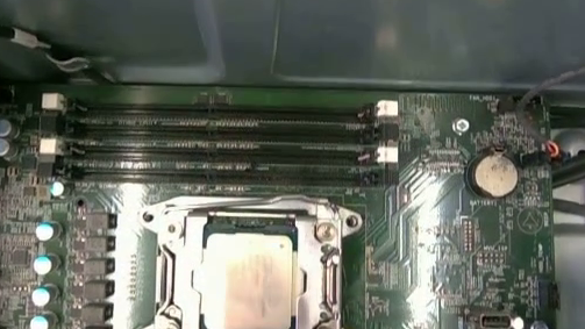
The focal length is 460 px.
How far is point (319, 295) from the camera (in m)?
0.204
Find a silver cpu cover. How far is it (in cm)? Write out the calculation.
Pixel: (248, 266)
Opposite edges: (156, 280), (341, 282)
Apparent size = sqrt((341 - 156)**2 + (282 - 280)**2) = 185 px
True size ~ 8.3 cm
Depth = focal length * true size / apparent size = 460 * 8.3 / 185 = 20.6 cm
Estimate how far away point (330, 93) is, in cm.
21.7
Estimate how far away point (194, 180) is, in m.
0.213
